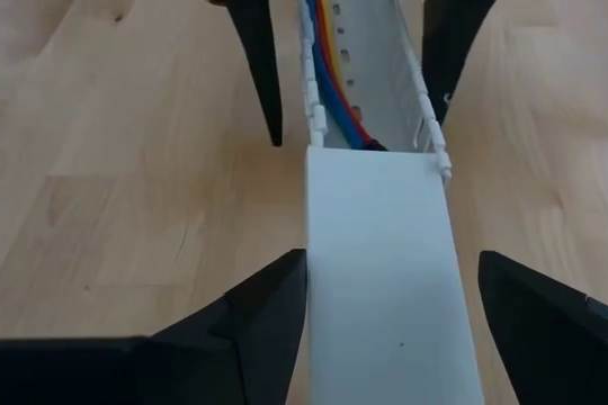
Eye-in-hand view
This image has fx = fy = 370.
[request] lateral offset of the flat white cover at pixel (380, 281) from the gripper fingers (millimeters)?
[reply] Left by 4 mm
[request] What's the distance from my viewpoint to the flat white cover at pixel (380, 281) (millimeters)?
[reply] About 104 mm
